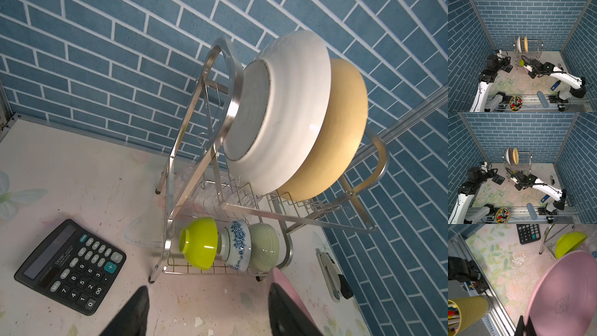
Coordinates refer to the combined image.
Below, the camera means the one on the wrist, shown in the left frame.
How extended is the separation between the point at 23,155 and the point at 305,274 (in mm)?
887

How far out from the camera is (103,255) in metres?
0.37

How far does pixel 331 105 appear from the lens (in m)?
0.23

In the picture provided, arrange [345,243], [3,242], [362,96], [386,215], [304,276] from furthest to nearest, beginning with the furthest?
[345,243], [386,215], [304,276], [3,242], [362,96]

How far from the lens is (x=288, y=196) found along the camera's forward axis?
0.28 metres

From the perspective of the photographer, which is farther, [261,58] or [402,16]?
[402,16]

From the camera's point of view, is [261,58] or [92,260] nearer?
[261,58]

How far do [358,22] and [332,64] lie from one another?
0.37 m

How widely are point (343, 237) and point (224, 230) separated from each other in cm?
66.8

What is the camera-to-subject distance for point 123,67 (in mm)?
467

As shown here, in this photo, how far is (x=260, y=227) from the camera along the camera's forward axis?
45.9 cm

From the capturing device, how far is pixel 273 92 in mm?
216

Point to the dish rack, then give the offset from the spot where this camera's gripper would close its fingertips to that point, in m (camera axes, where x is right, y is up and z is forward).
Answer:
[232, 110], offset (0.017, 0.115, 0.125)

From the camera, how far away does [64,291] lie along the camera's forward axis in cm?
30.1

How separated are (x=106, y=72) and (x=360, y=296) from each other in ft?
3.62

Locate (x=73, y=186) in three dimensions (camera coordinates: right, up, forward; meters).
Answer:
(-0.377, -0.042, 0.437)

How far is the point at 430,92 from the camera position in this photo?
0.71 metres

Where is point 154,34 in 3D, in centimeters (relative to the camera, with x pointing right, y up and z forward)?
(-15.9, 27.7, 43.2)
